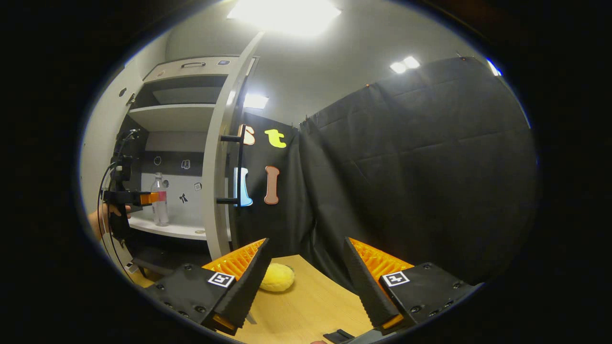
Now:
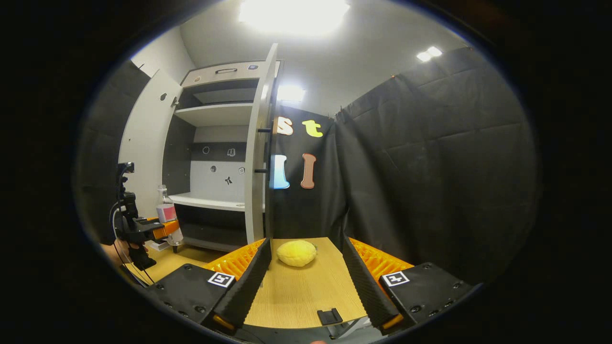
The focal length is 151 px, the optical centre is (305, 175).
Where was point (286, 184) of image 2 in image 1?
[248, 201]
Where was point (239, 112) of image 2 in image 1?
[199, 115]
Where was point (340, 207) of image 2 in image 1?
[307, 223]
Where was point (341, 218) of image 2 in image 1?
[309, 233]
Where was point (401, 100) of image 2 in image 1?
[374, 110]
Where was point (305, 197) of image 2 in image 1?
[269, 214]
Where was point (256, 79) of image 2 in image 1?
[224, 76]
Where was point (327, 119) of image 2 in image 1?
[291, 129]
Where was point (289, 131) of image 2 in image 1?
[251, 140]
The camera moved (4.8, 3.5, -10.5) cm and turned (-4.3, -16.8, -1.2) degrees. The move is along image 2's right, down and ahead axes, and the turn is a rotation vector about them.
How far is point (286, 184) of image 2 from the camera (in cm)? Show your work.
Same point in image 1: (248, 201)
Lens distortion: too large to triangulate
Depth ≈ 100.6 cm
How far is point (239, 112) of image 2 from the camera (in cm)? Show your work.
Same point in image 1: (199, 115)
Lens distortion: too large to triangulate
Depth ≈ 62.6 cm
